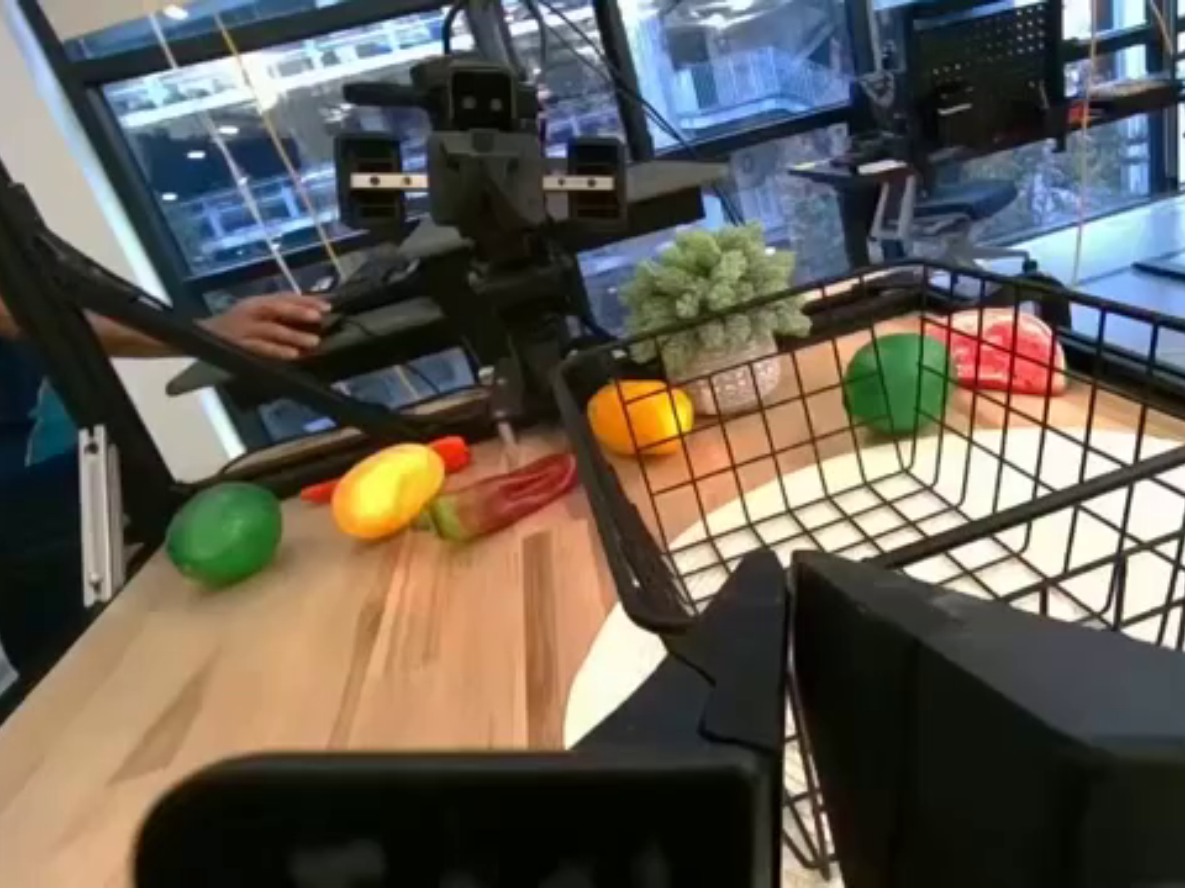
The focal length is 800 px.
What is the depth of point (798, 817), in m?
0.27
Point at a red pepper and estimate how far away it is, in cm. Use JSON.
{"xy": [475, 509], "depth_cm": 54.6}
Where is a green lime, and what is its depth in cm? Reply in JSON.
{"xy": [228, 526], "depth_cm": 55.7}
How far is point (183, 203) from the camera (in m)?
3.42
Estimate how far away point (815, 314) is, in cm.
80.8
